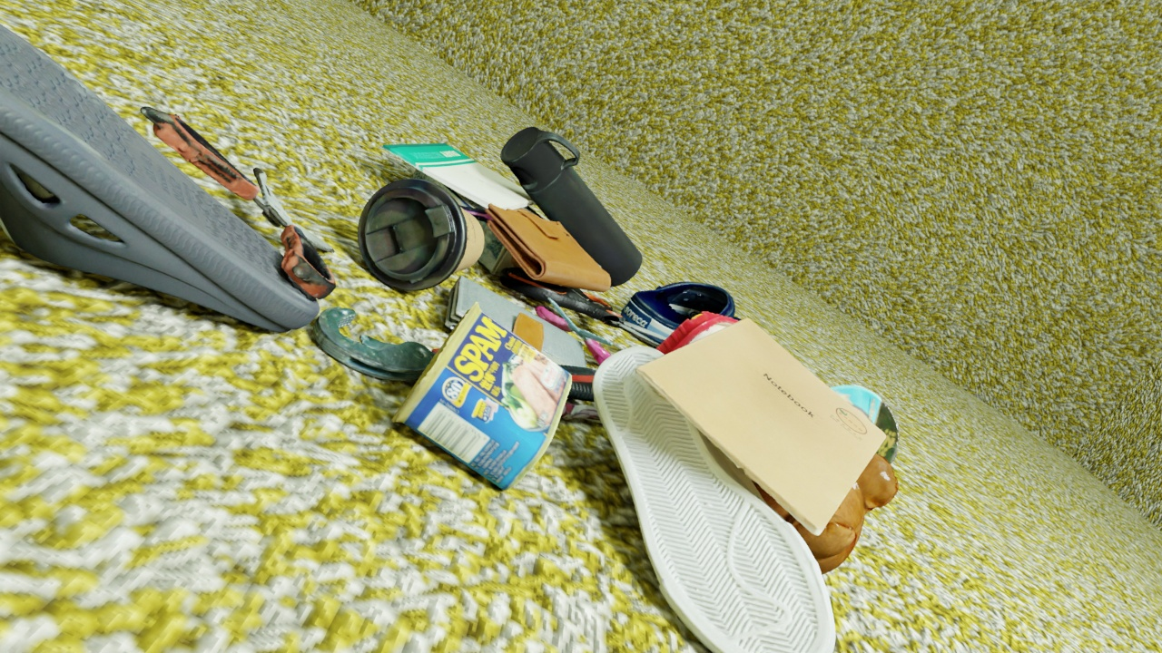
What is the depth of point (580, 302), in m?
0.88
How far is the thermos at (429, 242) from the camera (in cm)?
73.4
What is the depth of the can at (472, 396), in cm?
52.3
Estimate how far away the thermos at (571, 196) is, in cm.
106.7
